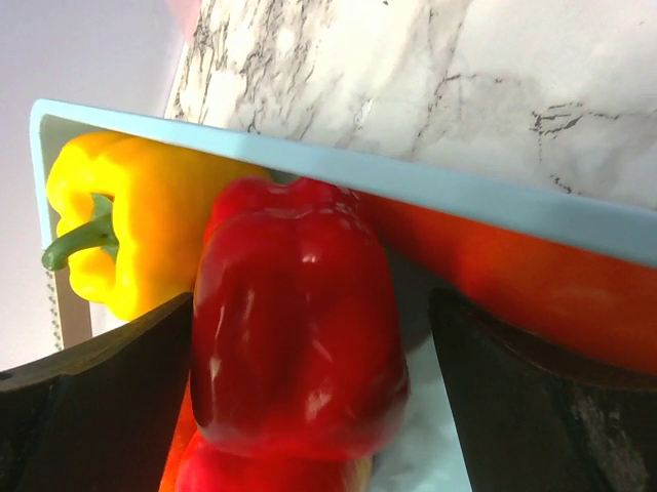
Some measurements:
How far would my fingertips travel in a straight line to get to the red pepper at pixel (x=300, y=374) in millimetres? Just the number.
=> 47
Relative to the gripper, how far over to the left or right is the yellow pepper at pixel (x=130, y=197) in millimetres?
=> 60 to the left
